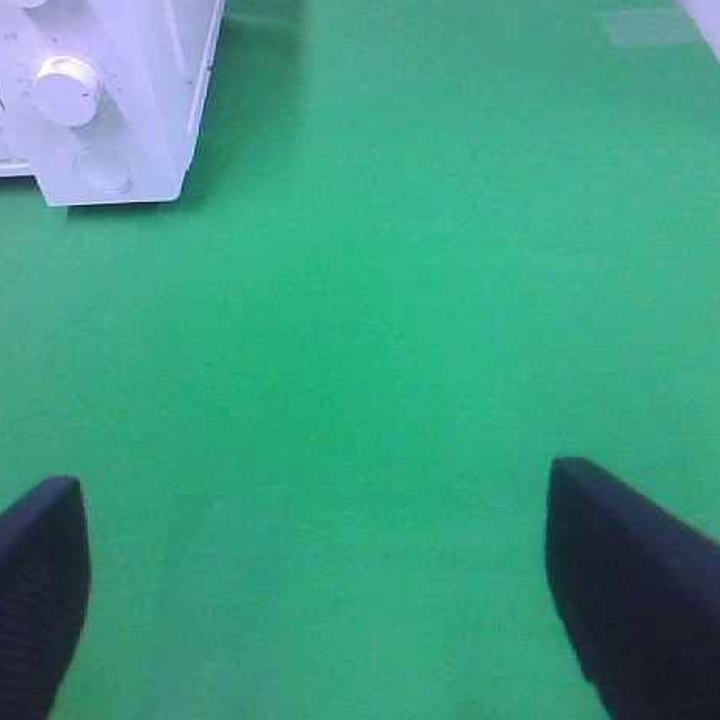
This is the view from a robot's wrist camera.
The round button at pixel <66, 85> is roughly 4 centimetres across.
